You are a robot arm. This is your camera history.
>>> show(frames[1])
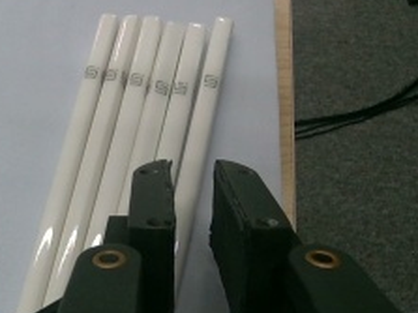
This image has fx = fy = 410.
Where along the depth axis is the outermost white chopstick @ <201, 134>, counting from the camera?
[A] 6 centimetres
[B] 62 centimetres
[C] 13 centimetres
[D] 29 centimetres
C
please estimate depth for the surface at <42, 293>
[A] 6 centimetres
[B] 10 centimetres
B
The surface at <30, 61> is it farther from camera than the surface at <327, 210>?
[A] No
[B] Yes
A
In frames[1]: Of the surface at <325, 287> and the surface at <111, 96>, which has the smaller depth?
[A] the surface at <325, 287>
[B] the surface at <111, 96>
A
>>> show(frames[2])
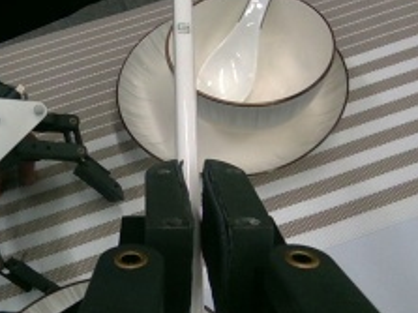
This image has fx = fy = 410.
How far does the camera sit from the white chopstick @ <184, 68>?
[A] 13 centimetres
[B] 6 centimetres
A
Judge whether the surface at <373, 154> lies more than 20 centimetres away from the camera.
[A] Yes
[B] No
A
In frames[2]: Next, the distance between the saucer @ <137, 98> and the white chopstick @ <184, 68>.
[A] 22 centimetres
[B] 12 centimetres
A
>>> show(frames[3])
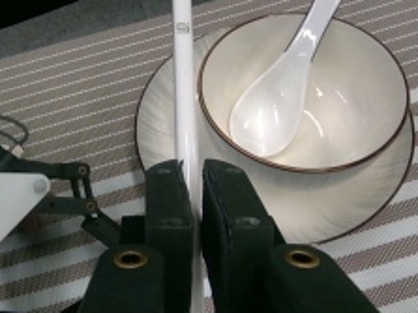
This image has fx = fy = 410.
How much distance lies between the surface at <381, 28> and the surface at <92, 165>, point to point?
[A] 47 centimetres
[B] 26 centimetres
B
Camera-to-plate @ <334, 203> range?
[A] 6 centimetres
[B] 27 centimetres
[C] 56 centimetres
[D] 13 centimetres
B
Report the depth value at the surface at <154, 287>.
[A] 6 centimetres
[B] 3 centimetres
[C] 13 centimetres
A
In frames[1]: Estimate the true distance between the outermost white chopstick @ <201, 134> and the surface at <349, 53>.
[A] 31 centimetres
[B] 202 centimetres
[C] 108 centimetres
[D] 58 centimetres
C
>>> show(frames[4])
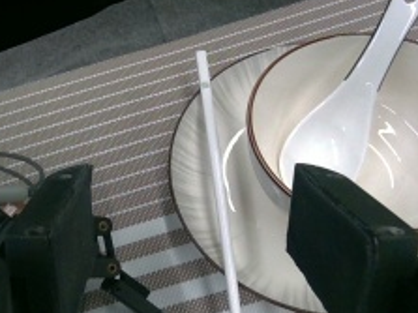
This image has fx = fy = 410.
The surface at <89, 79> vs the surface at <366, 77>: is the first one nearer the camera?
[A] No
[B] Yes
A
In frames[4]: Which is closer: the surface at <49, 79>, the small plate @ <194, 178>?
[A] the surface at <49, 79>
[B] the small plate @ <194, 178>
B
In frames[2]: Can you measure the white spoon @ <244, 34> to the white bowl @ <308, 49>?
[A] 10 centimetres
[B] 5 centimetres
B
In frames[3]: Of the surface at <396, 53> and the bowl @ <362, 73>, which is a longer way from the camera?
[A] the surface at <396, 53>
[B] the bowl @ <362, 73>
A
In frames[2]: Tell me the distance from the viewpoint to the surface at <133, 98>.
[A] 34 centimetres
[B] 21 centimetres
A
